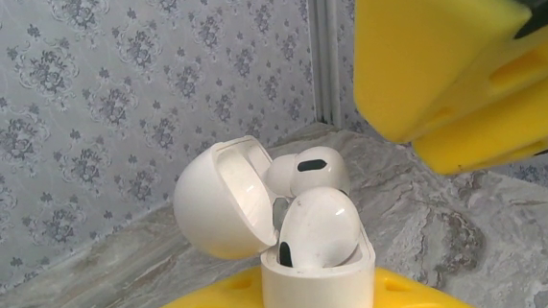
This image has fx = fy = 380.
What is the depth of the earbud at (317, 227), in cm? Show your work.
Actual size ≈ 1.4 cm
Opposite edges: (283, 221), (358, 236)
Size in pixels = √((358 − 283)² + (236 − 221)²) = 76 px
Depth = focal length × actual size ÷ size in pixels = 380 × 1.4 ÷ 76 = 7.0 cm
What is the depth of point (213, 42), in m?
0.607
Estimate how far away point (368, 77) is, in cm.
7.7
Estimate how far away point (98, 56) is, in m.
0.482
